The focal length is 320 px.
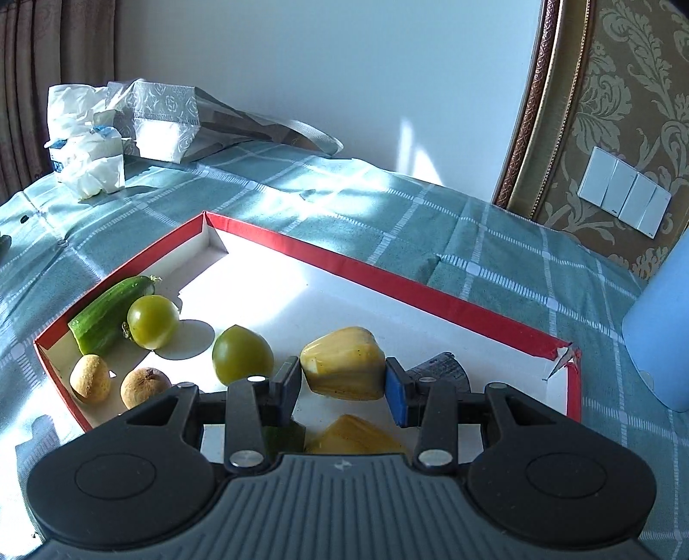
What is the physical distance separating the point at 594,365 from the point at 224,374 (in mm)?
294

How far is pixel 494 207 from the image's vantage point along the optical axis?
0.424 m

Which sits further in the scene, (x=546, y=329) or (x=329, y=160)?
(x=329, y=160)

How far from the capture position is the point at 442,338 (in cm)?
21.4

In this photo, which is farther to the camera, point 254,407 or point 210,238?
point 210,238

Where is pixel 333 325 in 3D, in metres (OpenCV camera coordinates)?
(-0.005, 0.026, 0.219)

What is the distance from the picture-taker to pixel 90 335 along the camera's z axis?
0.507 feet

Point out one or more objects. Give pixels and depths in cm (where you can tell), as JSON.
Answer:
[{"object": "blue kettle", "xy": [659, 328]}, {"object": "red tray", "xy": [388, 287], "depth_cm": 22.3}, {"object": "yellow fruit chunk", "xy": [343, 362], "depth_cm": 12.5}]

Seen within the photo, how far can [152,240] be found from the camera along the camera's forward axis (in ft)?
0.924

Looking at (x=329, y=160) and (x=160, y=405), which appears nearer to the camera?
(x=160, y=405)

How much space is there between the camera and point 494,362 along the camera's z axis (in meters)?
0.202

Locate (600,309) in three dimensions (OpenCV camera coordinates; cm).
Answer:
(28.6, 2.5, 27.0)

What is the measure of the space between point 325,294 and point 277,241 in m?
0.056

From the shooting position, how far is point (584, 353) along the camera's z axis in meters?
0.224

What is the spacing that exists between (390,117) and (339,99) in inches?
4.44

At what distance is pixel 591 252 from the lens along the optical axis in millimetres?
365

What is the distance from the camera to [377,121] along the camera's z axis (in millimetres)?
569

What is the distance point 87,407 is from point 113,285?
0.091m
